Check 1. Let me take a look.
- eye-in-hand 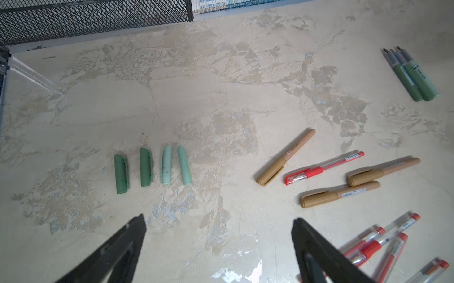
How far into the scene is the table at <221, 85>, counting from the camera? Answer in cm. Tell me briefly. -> Looks like 31.0 cm.
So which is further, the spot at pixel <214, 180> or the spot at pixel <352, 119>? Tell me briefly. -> The spot at pixel <352, 119> is farther.
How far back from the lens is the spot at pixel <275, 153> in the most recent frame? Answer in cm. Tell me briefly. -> It's 27.5 cm away.
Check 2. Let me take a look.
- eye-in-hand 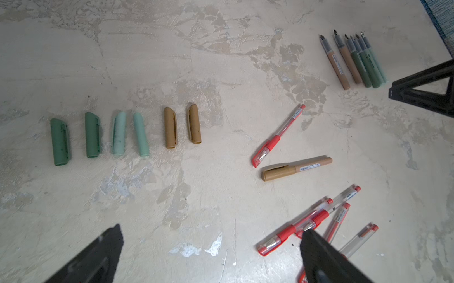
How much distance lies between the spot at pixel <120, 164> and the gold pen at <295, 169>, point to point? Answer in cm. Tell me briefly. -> 26.7 cm or so.
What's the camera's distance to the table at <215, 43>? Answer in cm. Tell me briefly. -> I'd estimate 33.5 cm.
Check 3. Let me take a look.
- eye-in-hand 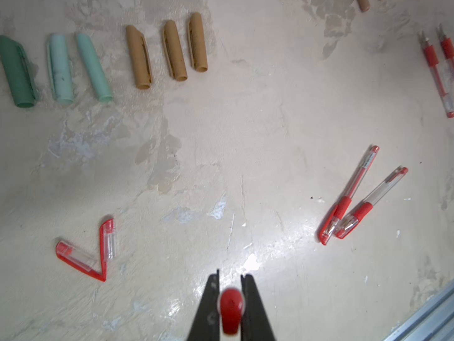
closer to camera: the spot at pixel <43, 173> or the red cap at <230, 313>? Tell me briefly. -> The red cap at <230, 313>.
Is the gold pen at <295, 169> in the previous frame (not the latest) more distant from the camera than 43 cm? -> No.
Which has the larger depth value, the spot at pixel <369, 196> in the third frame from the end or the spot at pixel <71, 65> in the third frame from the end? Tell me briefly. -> It's the spot at pixel <71, 65> in the third frame from the end.
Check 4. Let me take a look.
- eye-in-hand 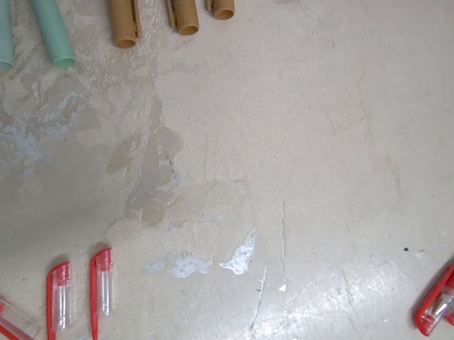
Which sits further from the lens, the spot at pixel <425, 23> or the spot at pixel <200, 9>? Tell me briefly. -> The spot at pixel <425, 23> is further.
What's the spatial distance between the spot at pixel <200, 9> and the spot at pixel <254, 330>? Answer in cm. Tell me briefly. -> Estimated: 19.9 cm.
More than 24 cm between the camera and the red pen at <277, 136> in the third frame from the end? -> Yes.
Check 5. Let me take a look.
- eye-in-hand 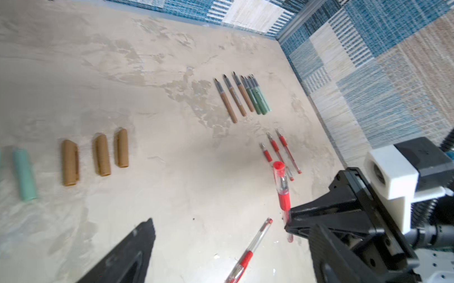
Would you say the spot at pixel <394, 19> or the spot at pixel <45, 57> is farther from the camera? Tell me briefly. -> The spot at pixel <394, 19>, by depth.
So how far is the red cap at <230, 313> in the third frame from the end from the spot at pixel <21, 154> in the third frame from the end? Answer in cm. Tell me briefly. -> Best guess: 23.1 cm.
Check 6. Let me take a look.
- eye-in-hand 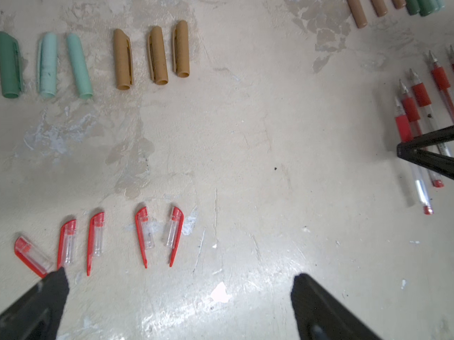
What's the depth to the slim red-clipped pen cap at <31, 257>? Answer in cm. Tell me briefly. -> Estimated at 18.0 cm.
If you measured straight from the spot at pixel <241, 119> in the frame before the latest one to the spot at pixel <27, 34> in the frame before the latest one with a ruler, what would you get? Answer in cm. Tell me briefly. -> About 41.7 cm, straight-line.
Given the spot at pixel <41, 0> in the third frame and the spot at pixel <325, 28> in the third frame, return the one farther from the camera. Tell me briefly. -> I'd go with the spot at pixel <325, 28> in the third frame.
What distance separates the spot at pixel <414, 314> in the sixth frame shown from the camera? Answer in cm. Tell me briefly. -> 33.5 cm, roughly.
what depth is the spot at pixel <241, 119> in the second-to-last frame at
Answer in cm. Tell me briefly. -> The depth is 49.3 cm.
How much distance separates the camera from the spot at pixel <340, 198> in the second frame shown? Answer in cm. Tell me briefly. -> Maybe 34.6 cm.
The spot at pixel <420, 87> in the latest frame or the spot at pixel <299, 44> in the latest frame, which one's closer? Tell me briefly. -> Looks like the spot at pixel <299, 44> in the latest frame.
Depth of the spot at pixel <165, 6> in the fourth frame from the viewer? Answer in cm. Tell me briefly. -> It's roughly 20.3 cm from the lens.
